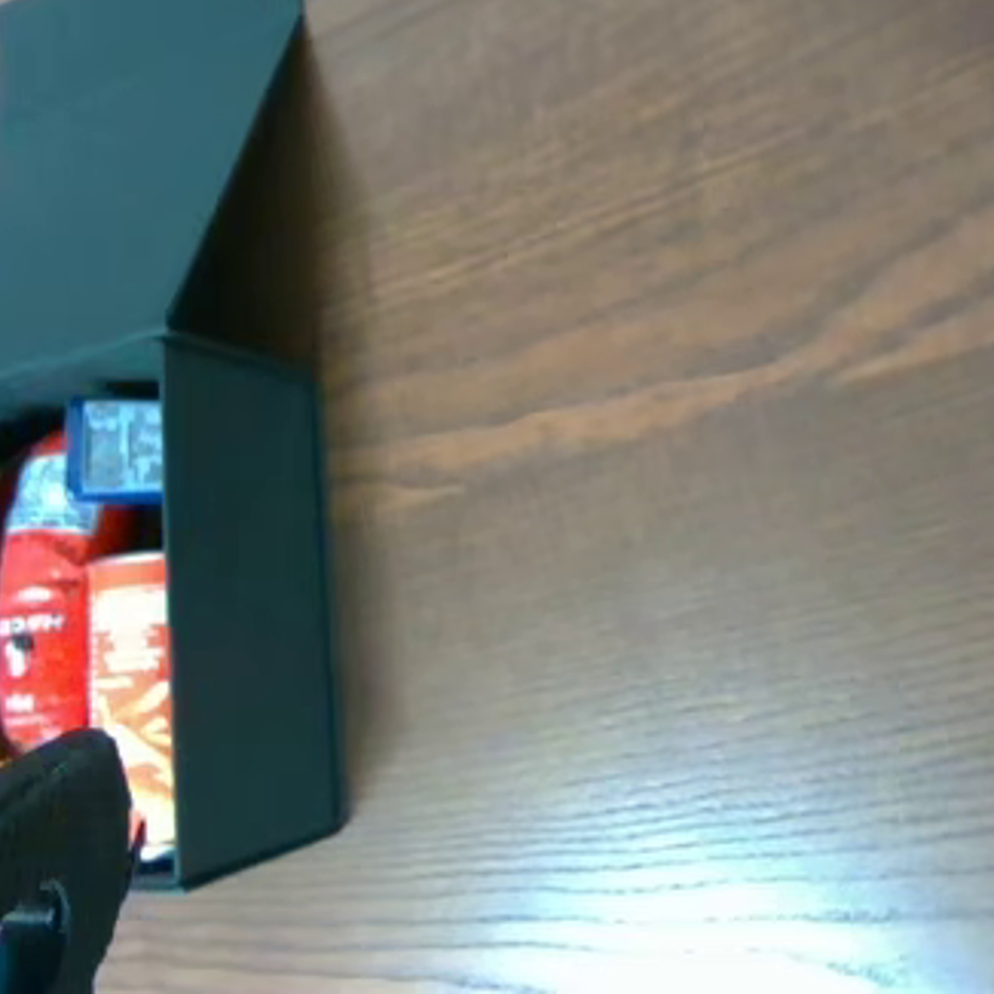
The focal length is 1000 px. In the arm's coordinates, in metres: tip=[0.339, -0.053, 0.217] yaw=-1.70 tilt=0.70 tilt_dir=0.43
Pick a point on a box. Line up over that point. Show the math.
Box: pixel (44, 310)
Spot straight below the gripper: (905, 657)
Gap right in the picture ≈ -0.303 m
Gap up in the picture ≈ 0.123 m
Picture right, in the arm's axes = (cos(yaw), sin(yaw)) = (cos(-1.70), sin(-1.70)) = (-0.129, -0.992)
Picture up, in the arm's axes = (-sin(yaw), cos(yaw)) = (0.992, -0.129)
Move = gap right × picture right + gap up × picture up = -0.303 × (-0.129, -0.992) + 0.123 × (0.992, -0.129) = (0.161, 0.285) m
New position = tip + move = (0.339, -0.053) + (0.161, 0.285) = (0.500, 0.232) m
Distance to move = √(0.161² + 0.285²) = 0.327 m
Lined up already (within 0.02 m)? 0.327 ≥ 0.02, so no
